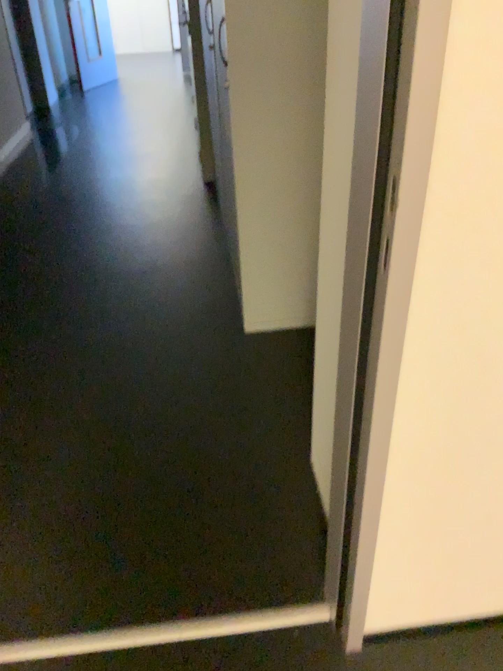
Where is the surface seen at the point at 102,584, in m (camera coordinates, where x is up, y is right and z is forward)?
(-0.64, -0.37, 1.41)

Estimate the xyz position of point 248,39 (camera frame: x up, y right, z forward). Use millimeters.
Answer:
(921, -5, 1800)

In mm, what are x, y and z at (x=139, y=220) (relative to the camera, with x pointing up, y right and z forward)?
(679, -701, 3547)

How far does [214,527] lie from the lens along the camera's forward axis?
1.55 metres

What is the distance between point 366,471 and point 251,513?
0.73 metres

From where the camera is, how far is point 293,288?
2.30m

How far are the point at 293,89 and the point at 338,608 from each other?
1.55m

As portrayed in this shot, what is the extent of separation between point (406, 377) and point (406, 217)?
0.88 feet

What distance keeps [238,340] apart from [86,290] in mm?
879

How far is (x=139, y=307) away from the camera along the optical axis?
2.60 meters

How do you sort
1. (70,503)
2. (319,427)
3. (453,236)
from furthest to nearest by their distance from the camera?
(70,503) > (319,427) > (453,236)

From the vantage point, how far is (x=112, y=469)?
1.74 m

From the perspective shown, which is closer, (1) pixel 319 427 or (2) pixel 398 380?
(2) pixel 398 380

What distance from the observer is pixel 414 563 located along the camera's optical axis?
108cm

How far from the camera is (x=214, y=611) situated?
1330 millimetres

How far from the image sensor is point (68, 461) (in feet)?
5.82

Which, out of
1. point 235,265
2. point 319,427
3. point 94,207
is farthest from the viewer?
point 94,207

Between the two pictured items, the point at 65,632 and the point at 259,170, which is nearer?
the point at 65,632

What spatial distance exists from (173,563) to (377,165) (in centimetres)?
116

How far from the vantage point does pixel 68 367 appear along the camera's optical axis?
2.23 meters

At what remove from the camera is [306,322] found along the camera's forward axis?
2.41m

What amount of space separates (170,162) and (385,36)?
13.8 ft

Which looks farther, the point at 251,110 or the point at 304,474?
the point at 251,110
